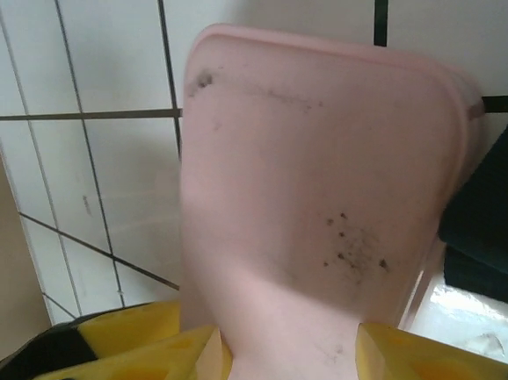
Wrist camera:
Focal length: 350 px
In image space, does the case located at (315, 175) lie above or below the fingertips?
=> above
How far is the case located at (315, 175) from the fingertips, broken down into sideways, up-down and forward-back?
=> 0.7 cm to the right, 4.1 cm up and 1.8 cm forward
